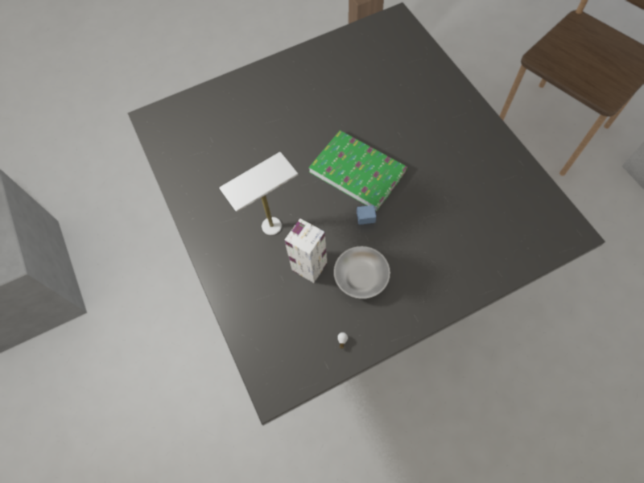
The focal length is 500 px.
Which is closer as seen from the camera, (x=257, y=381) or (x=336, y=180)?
(x=257, y=381)

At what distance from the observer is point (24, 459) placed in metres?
1.935

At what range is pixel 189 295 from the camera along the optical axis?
86.36 inches

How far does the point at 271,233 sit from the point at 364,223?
0.884ft

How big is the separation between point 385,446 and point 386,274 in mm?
878

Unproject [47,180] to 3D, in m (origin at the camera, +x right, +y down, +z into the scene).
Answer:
(-1.351, -0.300, 2.478)

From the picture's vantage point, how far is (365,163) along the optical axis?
1.523m

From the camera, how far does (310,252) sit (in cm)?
121.2

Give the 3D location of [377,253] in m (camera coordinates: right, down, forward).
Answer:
(0.152, 0.034, 1.385)

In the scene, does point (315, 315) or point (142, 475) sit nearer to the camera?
point (315, 315)

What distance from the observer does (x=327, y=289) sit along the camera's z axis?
4.531 feet

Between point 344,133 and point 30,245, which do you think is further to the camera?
point 30,245

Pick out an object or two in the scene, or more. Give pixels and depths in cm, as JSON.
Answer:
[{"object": "book", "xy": [357, 170], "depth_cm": 151.3}, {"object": "bowl", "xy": [361, 272], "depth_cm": 139.4}, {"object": "block", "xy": [366, 214], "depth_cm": 143.5}, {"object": "box", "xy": [307, 249], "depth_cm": 121.5}]

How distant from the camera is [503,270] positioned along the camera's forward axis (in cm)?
138.5

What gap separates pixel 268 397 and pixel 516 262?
762mm

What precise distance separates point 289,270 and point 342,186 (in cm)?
30.1

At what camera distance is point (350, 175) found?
150.7cm

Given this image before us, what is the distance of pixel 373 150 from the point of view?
154.2 cm
